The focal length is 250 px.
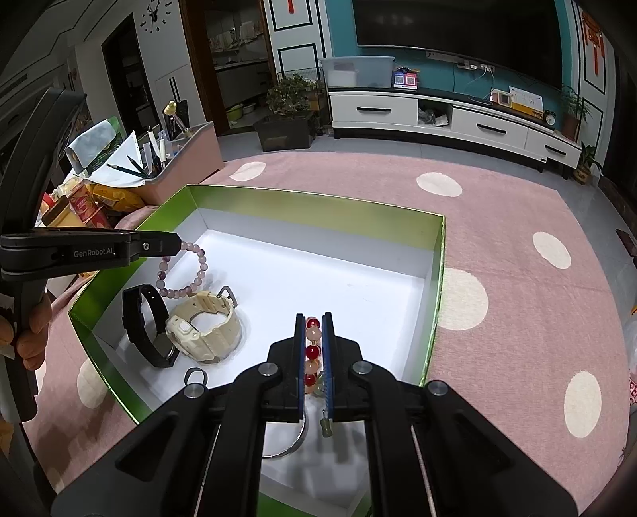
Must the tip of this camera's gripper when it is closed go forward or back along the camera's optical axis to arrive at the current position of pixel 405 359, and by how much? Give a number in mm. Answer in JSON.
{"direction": "forward", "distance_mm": 33}

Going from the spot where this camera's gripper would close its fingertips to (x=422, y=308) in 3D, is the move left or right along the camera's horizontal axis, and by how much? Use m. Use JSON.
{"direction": "right", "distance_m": 0.081}

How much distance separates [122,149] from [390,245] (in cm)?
56.1

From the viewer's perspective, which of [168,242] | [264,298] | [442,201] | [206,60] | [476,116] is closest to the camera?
[168,242]

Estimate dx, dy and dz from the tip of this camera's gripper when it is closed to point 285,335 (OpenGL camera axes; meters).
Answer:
(-0.025, -0.026, -0.062)

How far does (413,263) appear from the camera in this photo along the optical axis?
7.91 inches

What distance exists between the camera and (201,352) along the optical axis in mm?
163

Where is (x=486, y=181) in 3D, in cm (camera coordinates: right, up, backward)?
(27.8, 12.4, -31.3)

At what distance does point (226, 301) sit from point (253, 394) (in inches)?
5.52

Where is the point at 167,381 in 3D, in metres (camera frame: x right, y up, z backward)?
(-0.130, -0.108, -0.166)

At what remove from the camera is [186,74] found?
171.6cm

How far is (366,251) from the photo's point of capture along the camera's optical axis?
0.215 meters

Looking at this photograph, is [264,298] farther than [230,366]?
Yes

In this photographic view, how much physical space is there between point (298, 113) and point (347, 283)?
174.5 cm

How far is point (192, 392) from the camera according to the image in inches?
2.40

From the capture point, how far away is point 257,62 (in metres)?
2.687

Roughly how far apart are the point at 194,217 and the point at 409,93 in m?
1.580

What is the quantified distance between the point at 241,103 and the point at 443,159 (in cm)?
269.4

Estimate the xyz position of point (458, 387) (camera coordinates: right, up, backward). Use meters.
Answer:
(0.106, -0.096, -0.139)

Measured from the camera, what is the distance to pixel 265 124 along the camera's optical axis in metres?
1.520

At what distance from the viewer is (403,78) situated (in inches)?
48.83

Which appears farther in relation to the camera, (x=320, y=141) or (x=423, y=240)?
(x=320, y=141)

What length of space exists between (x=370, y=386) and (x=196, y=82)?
9.178 ft

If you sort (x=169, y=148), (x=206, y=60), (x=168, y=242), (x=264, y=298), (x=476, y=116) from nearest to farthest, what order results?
(x=168, y=242) < (x=264, y=298) < (x=169, y=148) < (x=476, y=116) < (x=206, y=60)

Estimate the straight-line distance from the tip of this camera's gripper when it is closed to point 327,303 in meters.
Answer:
0.079

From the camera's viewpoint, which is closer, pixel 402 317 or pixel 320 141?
pixel 402 317

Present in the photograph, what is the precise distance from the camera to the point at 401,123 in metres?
1.404
